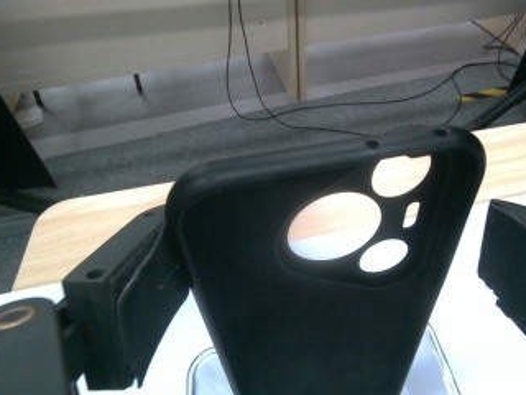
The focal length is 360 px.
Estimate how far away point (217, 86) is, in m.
1.678
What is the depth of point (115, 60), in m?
1.188
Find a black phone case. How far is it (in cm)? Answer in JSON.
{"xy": [316, 325], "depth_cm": 10.3}
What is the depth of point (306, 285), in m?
0.093
